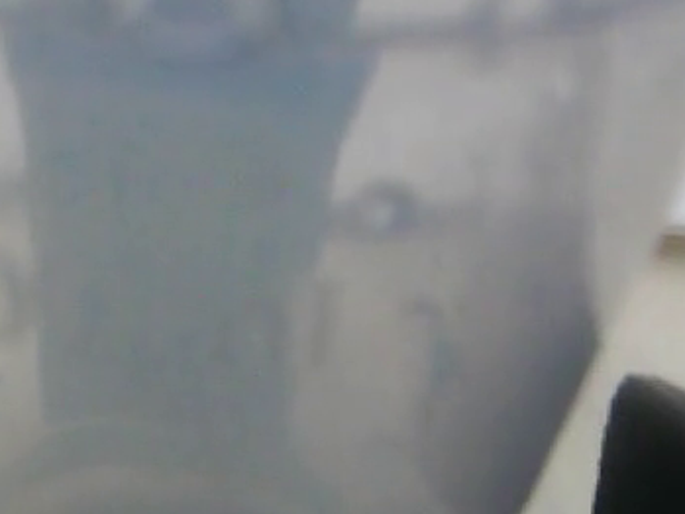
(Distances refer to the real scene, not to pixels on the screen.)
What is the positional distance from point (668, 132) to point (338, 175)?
88 millimetres

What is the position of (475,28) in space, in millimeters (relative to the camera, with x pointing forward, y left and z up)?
(239, -32, 56)

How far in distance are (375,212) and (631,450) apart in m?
0.096

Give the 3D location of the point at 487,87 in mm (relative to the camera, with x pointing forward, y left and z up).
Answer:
(226, -33, 39)

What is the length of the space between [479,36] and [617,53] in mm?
36

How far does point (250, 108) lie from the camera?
0.203 metres

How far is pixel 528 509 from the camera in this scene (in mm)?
162

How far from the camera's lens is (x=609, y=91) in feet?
0.783

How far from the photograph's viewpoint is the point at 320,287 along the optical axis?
17.9 centimetres

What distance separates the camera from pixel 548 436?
172 mm

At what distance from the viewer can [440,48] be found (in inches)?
9.11

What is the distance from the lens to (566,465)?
169 mm

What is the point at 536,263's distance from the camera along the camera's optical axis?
0.198 metres
